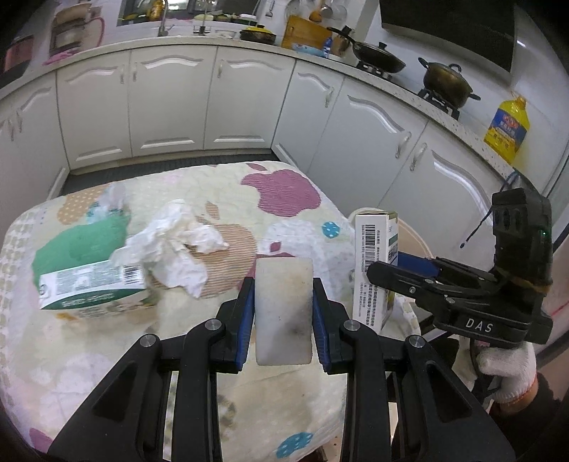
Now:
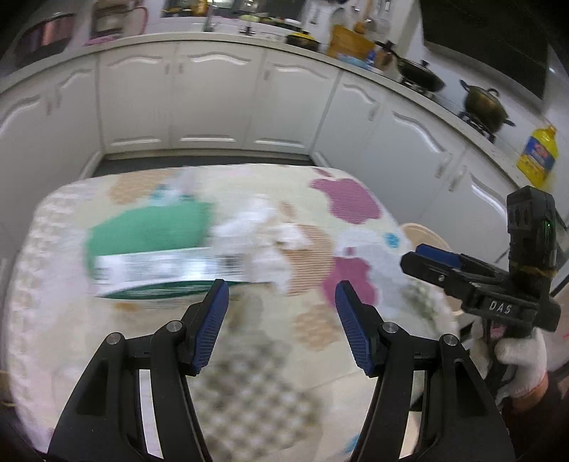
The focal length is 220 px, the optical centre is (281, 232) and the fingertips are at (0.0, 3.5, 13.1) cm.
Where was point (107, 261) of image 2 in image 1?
[45, 278]
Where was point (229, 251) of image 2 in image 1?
[132, 261]
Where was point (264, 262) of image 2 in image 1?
[176, 266]
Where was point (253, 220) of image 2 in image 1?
[159, 227]
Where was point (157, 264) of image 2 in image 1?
[78, 277]
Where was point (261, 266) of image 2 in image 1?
[173, 271]
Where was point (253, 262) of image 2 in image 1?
[167, 267]
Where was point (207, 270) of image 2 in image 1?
[112, 280]
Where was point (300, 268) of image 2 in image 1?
[216, 269]
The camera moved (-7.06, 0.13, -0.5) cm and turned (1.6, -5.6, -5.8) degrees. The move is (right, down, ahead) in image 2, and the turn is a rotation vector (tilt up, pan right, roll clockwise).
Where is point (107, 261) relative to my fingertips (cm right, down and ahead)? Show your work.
Same point in image 1: (45, 278)
Lens distortion: too large to triangulate
Depth by eye ≈ 13.1 cm
Right of the camera ≈ -13.7 cm
Down from the camera ≈ 2.3 cm
From the fingertips = (right, down, depth) − fingertips = (-13.7, 2.3, 13.1) − (0.0, 3.5, 13.1) = (-13.7, -1.2, 0.0) cm
If I closed now, would that point be between the fingertips? no
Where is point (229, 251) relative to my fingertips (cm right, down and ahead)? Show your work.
Same point in image 1: (132, 261)
Lens distortion: too large to triangulate
Depth by eye ≈ 17.0 cm
Right of the camera = (x − centre x) × depth / focal length = (229 − 281) × 17.0 / 220 = -4.0 cm
Down from the camera = (y − centre y) × depth / focal length = (251 − 232) × 17.0 / 220 = 1.5 cm
From the fingertips = (right, down, depth) − fingertips = (-4.0, 1.5, 17.0) − (0.0, 3.5, 13.1) = (-4.0, -2.0, 3.9) cm
If I closed now, would that point be between the fingertips? no
